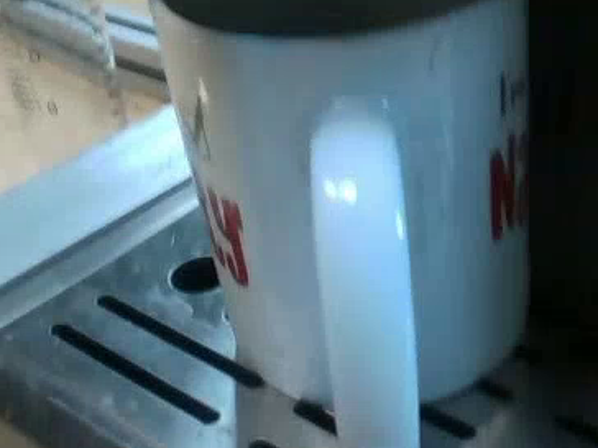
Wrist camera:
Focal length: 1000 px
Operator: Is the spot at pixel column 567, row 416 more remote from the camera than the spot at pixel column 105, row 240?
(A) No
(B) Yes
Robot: (A) No
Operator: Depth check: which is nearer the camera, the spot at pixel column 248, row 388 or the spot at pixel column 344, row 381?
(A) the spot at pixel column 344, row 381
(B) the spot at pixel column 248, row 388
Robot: (A) the spot at pixel column 344, row 381
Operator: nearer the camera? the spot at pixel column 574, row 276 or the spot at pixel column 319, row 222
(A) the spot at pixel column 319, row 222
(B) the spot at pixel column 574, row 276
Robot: (A) the spot at pixel column 319, row 222
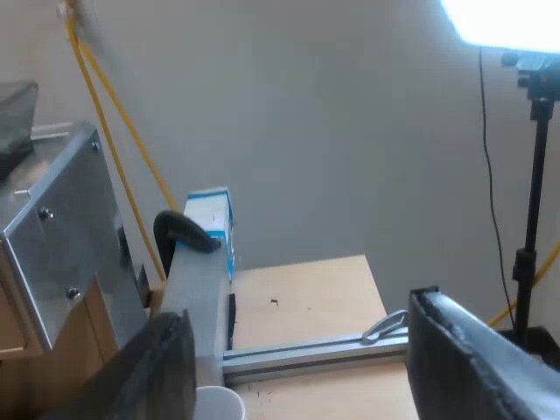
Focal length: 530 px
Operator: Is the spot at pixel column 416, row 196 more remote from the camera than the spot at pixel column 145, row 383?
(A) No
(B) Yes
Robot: (B) Yes
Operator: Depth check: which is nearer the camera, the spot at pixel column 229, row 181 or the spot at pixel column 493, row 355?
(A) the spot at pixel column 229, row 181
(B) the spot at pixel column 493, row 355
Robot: (B) the spot at pixel column 493, row 355
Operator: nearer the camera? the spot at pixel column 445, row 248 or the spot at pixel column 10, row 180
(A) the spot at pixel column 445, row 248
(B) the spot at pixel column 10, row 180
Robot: (B) the spot at pixel column 10, row 180
